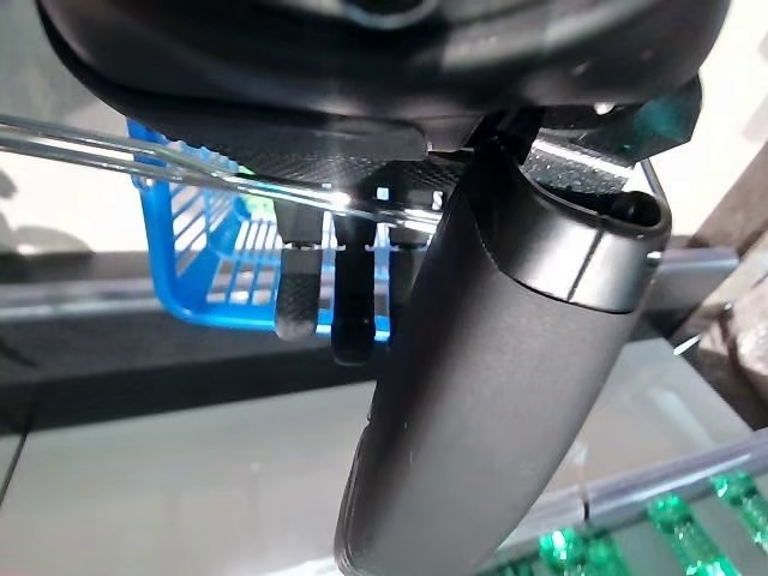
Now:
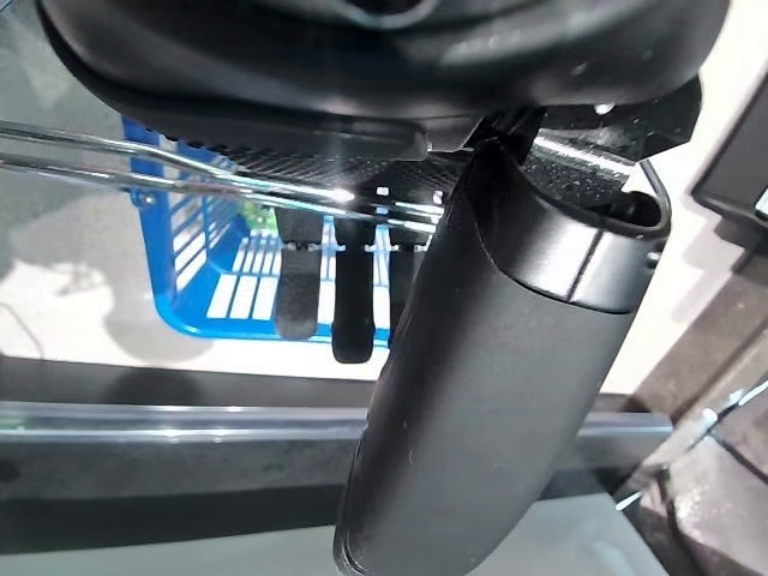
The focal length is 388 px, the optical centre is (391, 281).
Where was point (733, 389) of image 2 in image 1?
out of view
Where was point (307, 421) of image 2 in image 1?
hidden
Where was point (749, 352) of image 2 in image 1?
out of view
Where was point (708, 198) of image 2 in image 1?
out of view
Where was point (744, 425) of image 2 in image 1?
out of view
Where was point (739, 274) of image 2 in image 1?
out of view
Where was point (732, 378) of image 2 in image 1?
out of view
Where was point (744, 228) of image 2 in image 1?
out of view
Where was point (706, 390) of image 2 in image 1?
out of view
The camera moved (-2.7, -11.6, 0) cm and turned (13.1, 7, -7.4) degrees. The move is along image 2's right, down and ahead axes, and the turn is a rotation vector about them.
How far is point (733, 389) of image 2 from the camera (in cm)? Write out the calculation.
Match in image 1: out of view, so can't triangulate
Estimated depth ≈ 107.1 cm
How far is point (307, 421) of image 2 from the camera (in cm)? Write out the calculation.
Match in image 1: hidden, so can't triangulate
Estimated depth ≈ 70.9 cm
